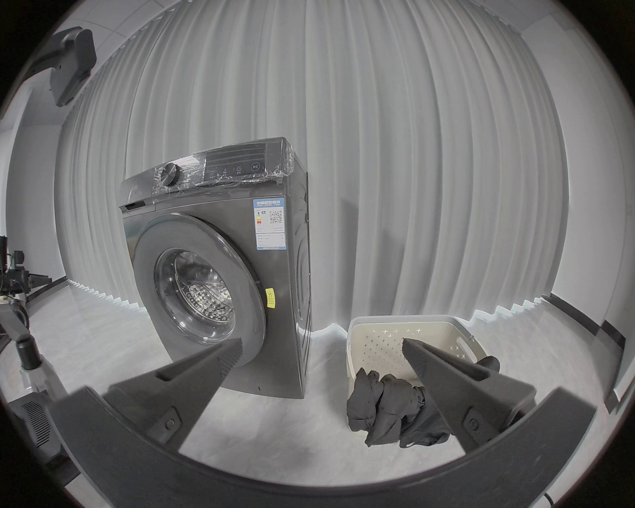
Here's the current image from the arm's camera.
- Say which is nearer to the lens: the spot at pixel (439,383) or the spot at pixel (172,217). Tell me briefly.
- The spot at pixel (439,383), I think.
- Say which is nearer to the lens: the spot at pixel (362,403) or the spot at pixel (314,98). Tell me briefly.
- The spot at pixel (362,403), I think.
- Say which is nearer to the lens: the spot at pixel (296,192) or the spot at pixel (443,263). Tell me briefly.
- The spot at pixel (296,192), I think.
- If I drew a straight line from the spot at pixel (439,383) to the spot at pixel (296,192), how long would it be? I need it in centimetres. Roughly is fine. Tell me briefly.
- I get 46 centimeters.
